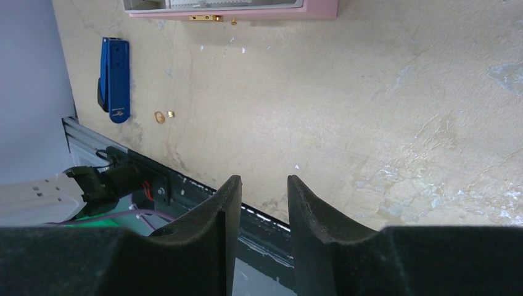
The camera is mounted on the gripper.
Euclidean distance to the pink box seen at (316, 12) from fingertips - 161 mm.
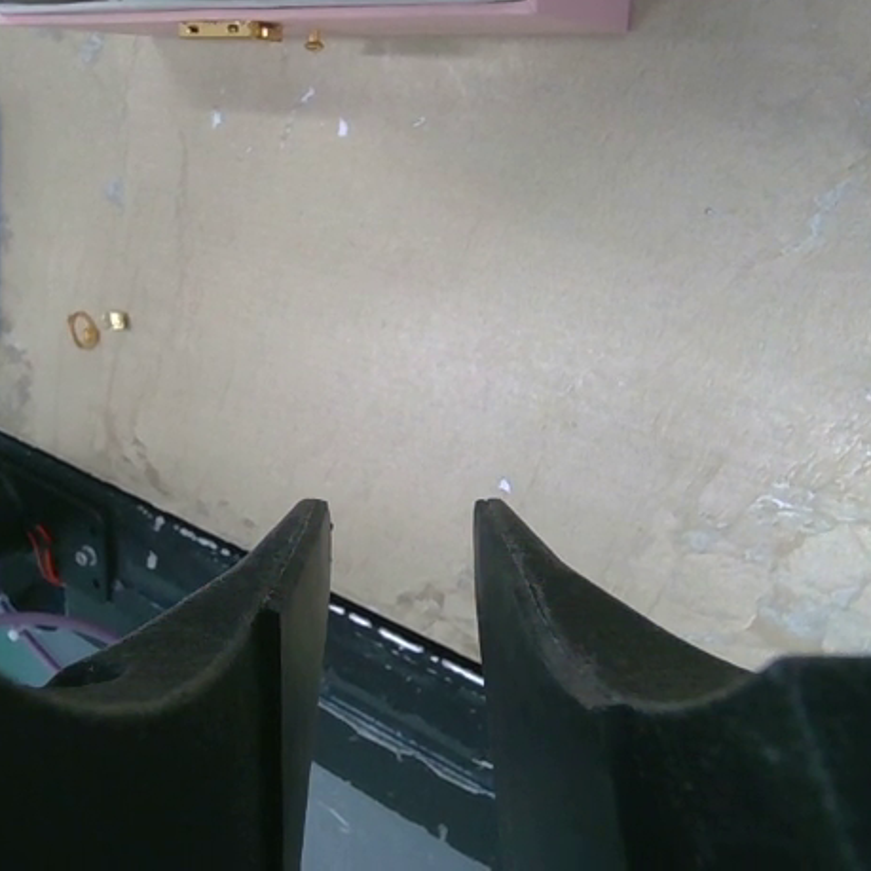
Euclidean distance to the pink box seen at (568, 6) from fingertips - 159 mm.
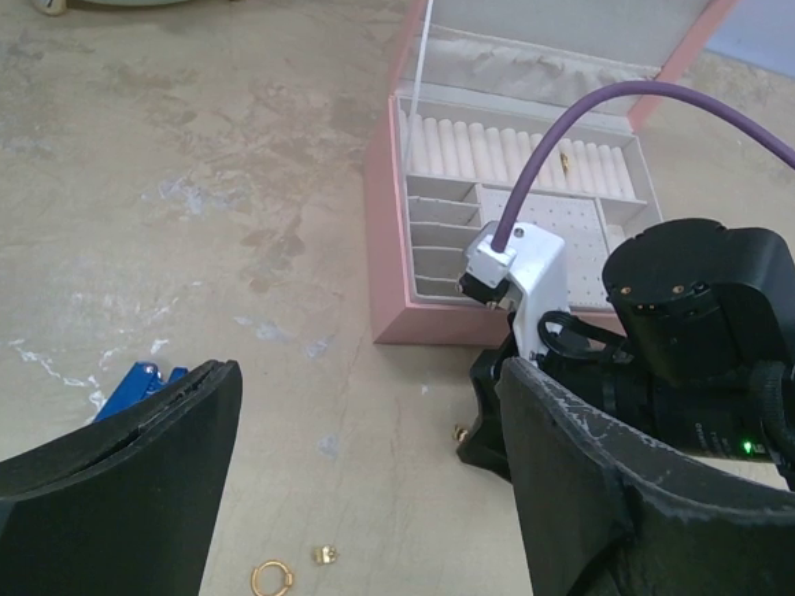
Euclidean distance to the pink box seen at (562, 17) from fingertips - 380 mm.
